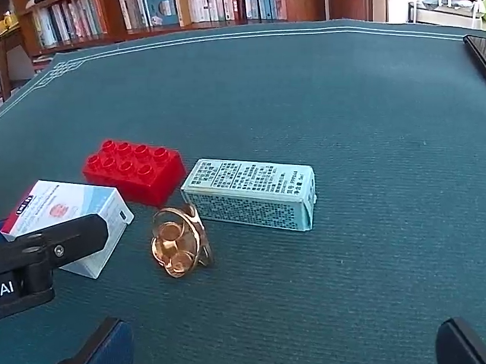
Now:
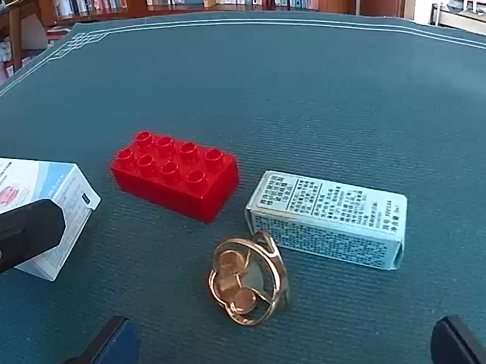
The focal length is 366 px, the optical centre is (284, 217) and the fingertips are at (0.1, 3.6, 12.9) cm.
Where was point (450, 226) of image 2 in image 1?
[361, 190]
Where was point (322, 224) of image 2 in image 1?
[238, 195]
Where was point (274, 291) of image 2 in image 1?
[197, 249]
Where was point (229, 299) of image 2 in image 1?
[167, 260]
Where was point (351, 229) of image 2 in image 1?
[261, 196]
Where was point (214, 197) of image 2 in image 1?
[162, 185]
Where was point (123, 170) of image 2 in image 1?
[92, 172]
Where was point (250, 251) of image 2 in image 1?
[179, 218]
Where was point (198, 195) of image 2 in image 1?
[147, 184]
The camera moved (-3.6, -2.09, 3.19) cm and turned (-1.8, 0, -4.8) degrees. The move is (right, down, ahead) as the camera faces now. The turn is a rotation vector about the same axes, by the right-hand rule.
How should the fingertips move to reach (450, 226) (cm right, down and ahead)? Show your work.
Match in image 1: (361, 190)
Lens distortion: too large to triangulate
Estimated depth: about 16.6 cm
Right of the camera: about 8.1 cm
Down from the camera: about 0.4 cm
Offset = (right, down, depth) - fingertips = (8.1, 0.4, 16.6) - (0.1, 3.6, 12.9) = (8.0, -3.2, 3.7) cm
Between the fingers? no
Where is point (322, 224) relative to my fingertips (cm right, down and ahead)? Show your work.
Match in image 1: (238, 195)
Lens distortion: small
Corrected for the turn = (238, 195) rotated by (1.8, 0, 4.8) degrees = (240, 180)
Disparity in x = 240 - 322 = -82 px
Pixels from centre = 240 - 284 = -44 px
Depth = (focal length * move right - pixels from centre * move ahead) / disparity = (366 * (-3.6) - (-44) * 3.19) / (-82) = (-1317.6 - (-140.36)) / (-82) = -1177.24 / (-82) = 14.4 cm
Right of the camera = (x - centre x) * depth / focal length = (322 - 284) * 14.4 / 366 = 1.5 cm
Down from the camera = (y - centre y) * depth / focal length = (224 - 217) * 14.4 / 366 = 0.3 cm
Offset = (right, down, depth) - fingertips = (1.5, 0.3, 14.4) - (0.1, 3.6, 12.9) = (1.4, -3.3, 1.5) cm
Between the fingers? no
